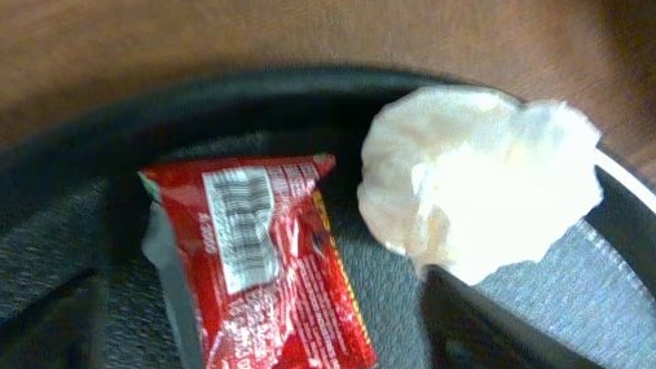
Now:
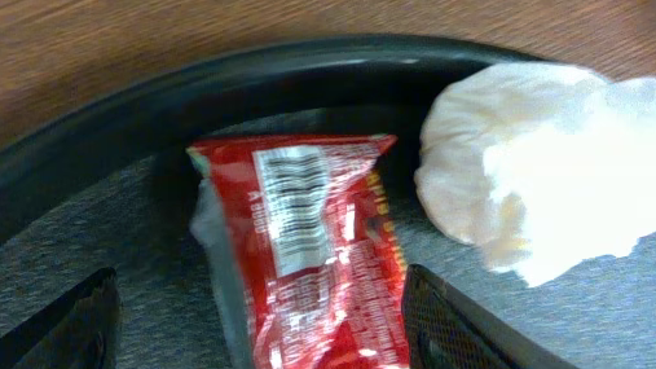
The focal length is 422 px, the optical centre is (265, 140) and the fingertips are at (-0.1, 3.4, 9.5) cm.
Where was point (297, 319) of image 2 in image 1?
[248, 334]
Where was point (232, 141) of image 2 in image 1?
[181, 166]
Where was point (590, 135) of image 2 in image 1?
[504, 153]
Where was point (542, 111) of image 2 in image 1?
[462, 134]
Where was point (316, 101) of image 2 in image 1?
[261, 125]
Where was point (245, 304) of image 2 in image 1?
[197, 322]
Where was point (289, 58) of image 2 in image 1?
[234, 86]
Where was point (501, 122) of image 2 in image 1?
[427, 143]
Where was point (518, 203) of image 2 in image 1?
[441, 217]
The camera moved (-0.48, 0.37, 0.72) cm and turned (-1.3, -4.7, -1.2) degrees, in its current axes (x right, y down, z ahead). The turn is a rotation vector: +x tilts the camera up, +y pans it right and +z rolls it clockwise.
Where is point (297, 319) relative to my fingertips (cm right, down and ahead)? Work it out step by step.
Match in image 1: (248, 334)
Lens distortion: small, but the shift is too small to rely on once the turn is undone
Depth: about 10.4 cm
Right of the camera = (x - centre x) * depth / focal length = (297 - 265) * 10.4 / 422 = 0.8 cm
Down from the camera = (y - centre y) * depth / focal length = (319 - 140) * 10.4 / 422 = 4.4 cm
From the fingertips = (right, down, depth) - fingertips = (0.8, 4.4, 10.4) - (-0.1, 3.4, 9.5) = (0.9, 1.0, 0.9) cm
Between the fingers? maybe
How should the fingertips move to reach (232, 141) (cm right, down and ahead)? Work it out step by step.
Match in image 1: (181, 166)
Lens distortion: small
Corrected for the turn = (181, 166) rotated by (1.3, 4.7, 1.2) degrees = (216, 155)
Shift in x = 216 - 232 = -16 px
Pixels from centre = 216 - 265 = -49 px
Depth = (focal length * move right - pixels from centre * move ahead) / shift = (422 * (-0.48) - (-49) * 0.72) / (-16) = (-202.56 - (-35.28)) / (-16) = -167.28 / (-16) = 10.5 cm
Right of the camera = (x - centre x) * depth / focal length = (232 - 265) * 10.5 / 422 = -0.8 cm
Down from the camera = (y - centre y) * depth / focal length = (141 - 140) * 10.5 / 422 = 0.0 cm
From the fingertips = (right, down, depth) - fingertips = (-0.8, 0.0, 10.5) - (-0.1, 3.4, 9.5) = (-0.7, -3.4, 1.0) cm
Between the fingers? no
